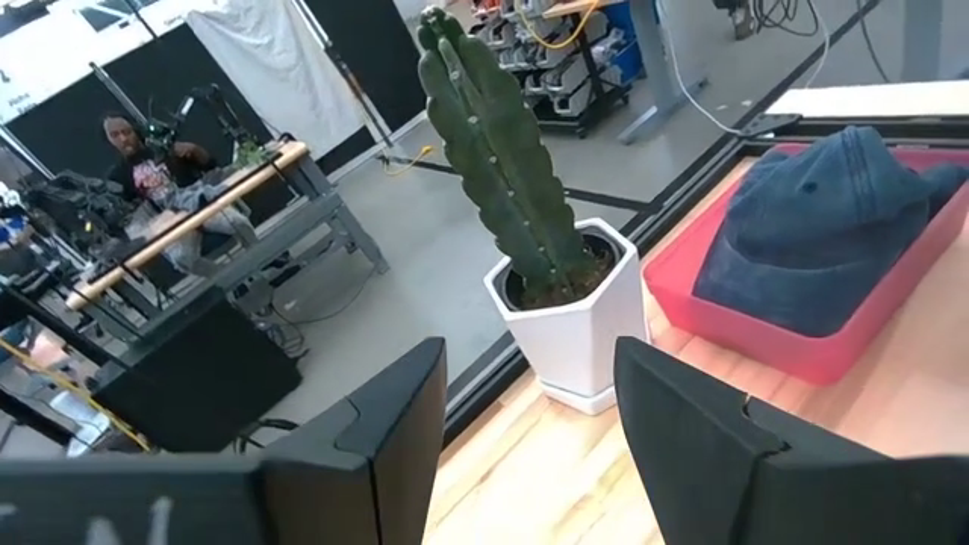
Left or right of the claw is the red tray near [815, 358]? Right
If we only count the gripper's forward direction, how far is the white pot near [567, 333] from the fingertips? 27.9 cm
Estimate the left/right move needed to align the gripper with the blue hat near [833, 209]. Right by 26.2 cm
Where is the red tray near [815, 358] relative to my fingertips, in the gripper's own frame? Right by 24.4 cm, then down by 13.4 cm, then forward by 23.9 cm
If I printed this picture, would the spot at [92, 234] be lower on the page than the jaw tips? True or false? False
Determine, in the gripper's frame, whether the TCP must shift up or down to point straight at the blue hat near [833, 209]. Down
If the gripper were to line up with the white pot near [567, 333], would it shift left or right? Right
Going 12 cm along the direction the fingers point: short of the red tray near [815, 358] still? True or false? True
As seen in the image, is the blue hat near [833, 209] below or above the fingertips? Above
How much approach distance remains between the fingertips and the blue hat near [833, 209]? 28.4 cm
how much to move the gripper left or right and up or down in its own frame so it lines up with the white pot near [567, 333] Right by 5.5 cm, then down by 13.2 cm
